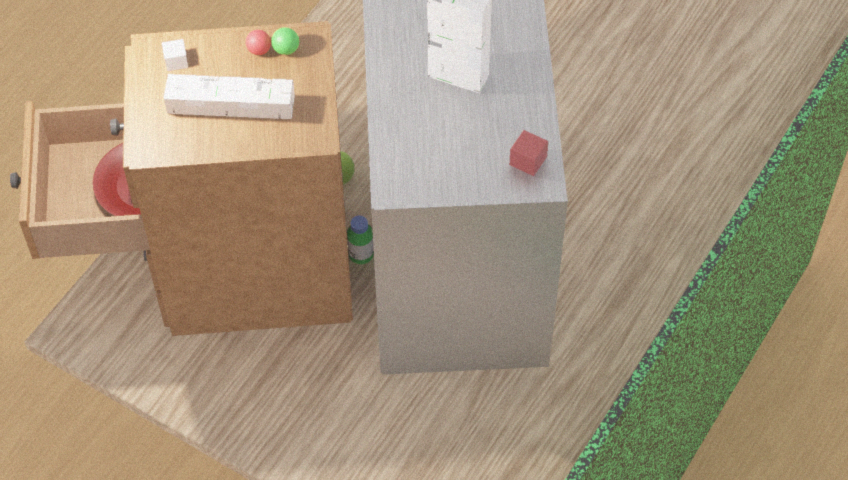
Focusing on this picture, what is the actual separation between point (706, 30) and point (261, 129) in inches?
44.24

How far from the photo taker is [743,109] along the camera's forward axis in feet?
10.681

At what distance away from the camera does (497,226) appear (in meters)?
2.581

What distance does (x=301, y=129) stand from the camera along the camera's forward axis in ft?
8.576

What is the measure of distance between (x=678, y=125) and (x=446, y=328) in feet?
2.309

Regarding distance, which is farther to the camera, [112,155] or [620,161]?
[620,161]

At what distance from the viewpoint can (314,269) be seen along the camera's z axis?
2.849 metres

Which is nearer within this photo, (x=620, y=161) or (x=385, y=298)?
(x=385, y=298)

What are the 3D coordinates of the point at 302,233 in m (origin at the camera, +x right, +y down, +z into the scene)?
(-0.195, -0.010, 2.757)

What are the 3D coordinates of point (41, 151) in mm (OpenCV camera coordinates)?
(-628, -145, 2818)

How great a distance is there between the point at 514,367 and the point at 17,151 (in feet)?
6.233

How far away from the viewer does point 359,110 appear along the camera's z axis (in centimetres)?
325.9

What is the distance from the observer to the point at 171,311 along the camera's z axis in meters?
2.921

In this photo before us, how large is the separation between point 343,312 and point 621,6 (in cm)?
90.0

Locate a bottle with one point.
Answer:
[360,240]

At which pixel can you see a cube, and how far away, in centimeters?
[528,152], 253.2 centimeters

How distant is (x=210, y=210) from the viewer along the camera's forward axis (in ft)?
8.799

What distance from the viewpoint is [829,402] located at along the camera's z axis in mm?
3952

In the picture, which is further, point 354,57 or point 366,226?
point 354,57
